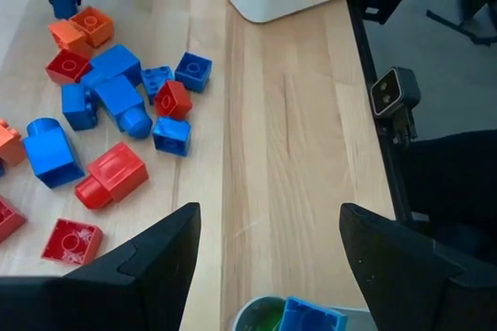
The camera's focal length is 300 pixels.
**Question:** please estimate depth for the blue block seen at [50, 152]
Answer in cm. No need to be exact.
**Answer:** 24 centimeters

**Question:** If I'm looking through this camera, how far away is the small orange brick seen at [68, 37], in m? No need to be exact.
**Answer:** 0.30 meters

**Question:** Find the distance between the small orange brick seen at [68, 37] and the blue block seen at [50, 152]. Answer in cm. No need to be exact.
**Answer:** 13 centimeters

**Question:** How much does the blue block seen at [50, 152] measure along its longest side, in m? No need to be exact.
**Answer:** 0.06 meters

